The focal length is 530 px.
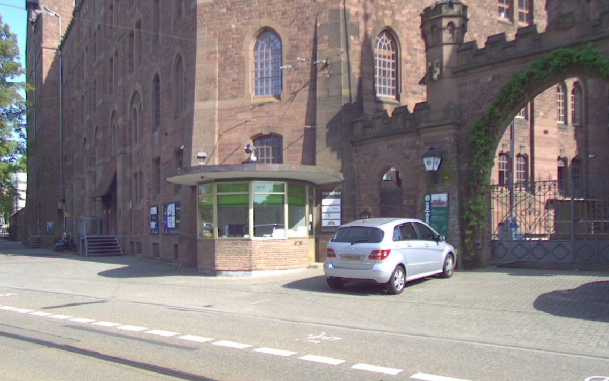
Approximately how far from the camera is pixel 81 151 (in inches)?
1645

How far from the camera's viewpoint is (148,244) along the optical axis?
974 inches

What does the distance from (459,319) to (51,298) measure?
9492 mm

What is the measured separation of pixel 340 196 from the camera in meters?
18.2

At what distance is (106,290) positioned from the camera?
14.0m

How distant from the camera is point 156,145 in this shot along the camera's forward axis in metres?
24.0

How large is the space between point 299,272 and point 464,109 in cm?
657

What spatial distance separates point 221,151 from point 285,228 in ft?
16.7

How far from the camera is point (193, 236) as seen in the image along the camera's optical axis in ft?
62.7

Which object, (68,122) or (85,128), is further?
(68,122)

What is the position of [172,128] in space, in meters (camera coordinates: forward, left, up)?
(22.16, 5.58, 2.57)

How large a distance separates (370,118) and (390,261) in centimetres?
755

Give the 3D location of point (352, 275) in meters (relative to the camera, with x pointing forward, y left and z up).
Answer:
(11.98, -1.04, -1.85)

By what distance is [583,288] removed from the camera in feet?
39.4

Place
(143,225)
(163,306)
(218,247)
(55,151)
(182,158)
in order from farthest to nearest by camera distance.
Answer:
(55,151) > (143,225) > (182,158) > (218,247) > (163,306)

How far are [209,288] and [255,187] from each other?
11.2 feet

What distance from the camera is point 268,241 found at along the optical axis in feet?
51.8

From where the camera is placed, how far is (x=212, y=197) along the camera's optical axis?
52.0 ft

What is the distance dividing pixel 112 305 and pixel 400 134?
10442 millimetres

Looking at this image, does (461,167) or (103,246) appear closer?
(461,167)

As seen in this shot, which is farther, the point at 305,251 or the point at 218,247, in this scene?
the point at 305,251

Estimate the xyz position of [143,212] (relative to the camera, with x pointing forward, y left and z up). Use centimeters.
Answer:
(2596, 808, -103)

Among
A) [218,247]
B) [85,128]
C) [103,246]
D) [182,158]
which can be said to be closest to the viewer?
[218,247]
